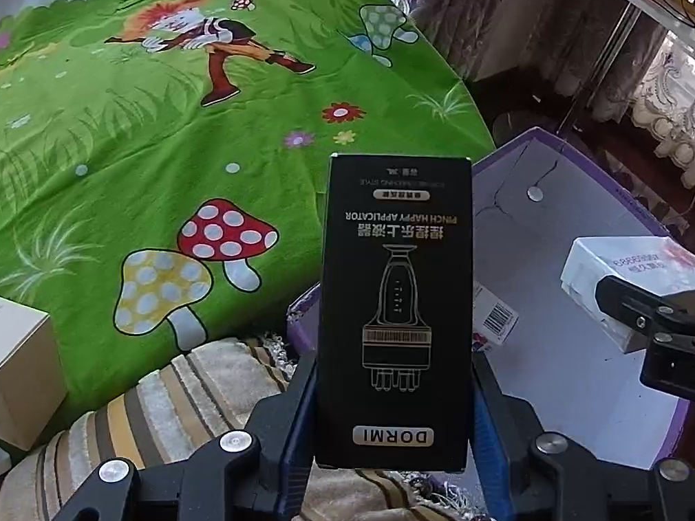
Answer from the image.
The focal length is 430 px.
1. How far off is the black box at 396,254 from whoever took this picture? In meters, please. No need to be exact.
0.10m or so.
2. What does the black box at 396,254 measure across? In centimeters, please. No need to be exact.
Close to 4cm.
